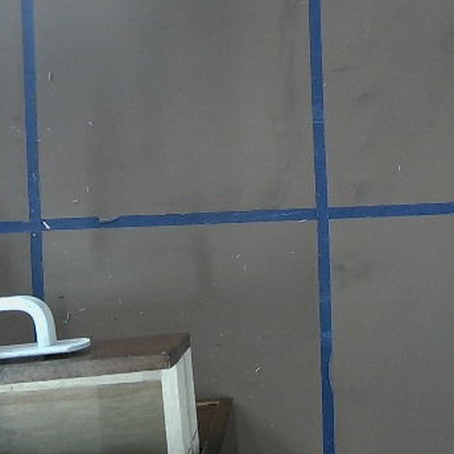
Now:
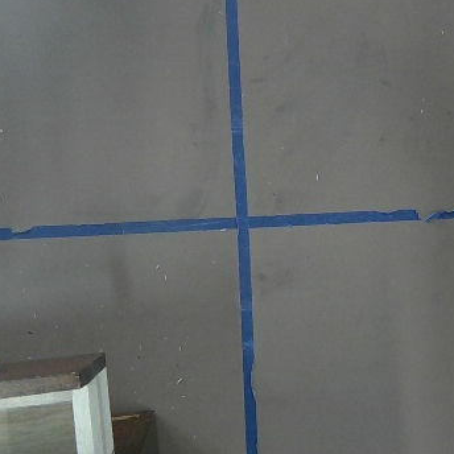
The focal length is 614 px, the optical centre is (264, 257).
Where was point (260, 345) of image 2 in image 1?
[338, 336]
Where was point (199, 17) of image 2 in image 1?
[282, 8]
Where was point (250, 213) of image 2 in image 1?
[330, 203]
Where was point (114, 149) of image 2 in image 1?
[196, 141]
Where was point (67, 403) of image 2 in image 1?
[155, 381]
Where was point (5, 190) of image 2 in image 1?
[93, 181]
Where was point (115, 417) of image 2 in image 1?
[198, 402]
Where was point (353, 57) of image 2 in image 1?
[438, 45]
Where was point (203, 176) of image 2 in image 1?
[284, 167]
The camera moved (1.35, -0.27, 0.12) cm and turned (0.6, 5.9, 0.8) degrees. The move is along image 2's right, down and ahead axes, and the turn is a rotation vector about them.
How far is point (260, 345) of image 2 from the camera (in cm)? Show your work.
In image 1: (338, 336)
Lens distortion: small
Without the rotation = (338, 336) rotated by (-0.6, -5.9, -0.8) degrees = (276, 341)
Disparity in x = 276 - 260 = 16 px
Pixels from centre = 276 - 264 = 12 px
Depth = (focal length × move right - pixels from centre × move ahead) / disparity = (614 × 1.35 - 12 × 0.12) / 16 = (828.9 - 1.44) / 16 = 827.46 / 16 = 51.7 cm
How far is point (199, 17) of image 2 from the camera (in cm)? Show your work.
In image 1: (282, 8)
Lens distortion: small
Without the rotation = (282, 8) rotated by (-0.6, -5.9, -0.8) degrees = (215, 15)
Disparity in x = 215 - 199 = 16 px
Pixels from centre = 215 - 264 = -49 px
Depth = (focal length × move right - pixels from centre × move ahead) / disparity = (614 × 1.35 - (-49) × 0.12) / 16 = (828.9 - (-5.88)) / 16 = 834.78 / 16 = 52.2 cm
